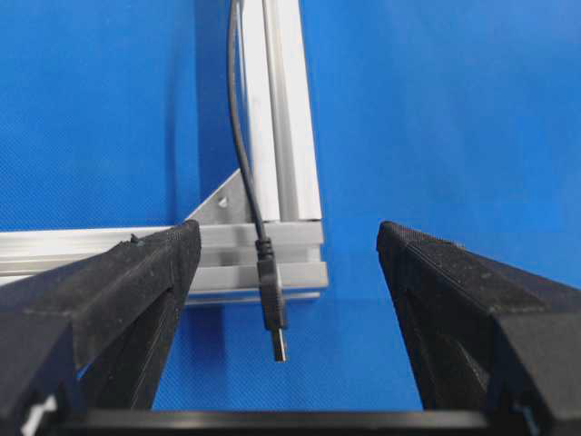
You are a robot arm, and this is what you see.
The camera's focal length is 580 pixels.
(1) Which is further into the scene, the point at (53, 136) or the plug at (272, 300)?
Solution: The farther one is the point at (53, 136).
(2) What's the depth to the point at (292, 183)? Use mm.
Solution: Looks like 255 millimeters.
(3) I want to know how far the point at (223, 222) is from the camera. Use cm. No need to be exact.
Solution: 24 centimeters, roughly.
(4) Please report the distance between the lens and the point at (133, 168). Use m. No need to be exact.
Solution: I'd say 0.27 meters.
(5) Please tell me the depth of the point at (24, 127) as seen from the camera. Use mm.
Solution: About 273 millimeters.
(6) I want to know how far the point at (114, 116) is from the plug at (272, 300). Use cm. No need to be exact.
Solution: Straight line: 13 centimeters.
